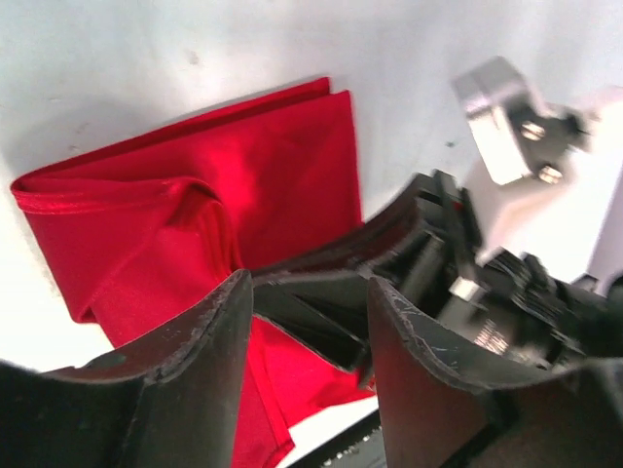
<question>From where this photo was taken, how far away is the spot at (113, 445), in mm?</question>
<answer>54</answer>
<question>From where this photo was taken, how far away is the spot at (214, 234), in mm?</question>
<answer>209</answer>
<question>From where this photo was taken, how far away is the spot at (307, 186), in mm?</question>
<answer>243</answer>
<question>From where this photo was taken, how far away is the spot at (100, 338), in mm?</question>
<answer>209</answer>
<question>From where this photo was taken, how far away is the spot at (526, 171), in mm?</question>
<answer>152</answer>
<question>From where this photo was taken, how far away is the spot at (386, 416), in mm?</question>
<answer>109</answer>
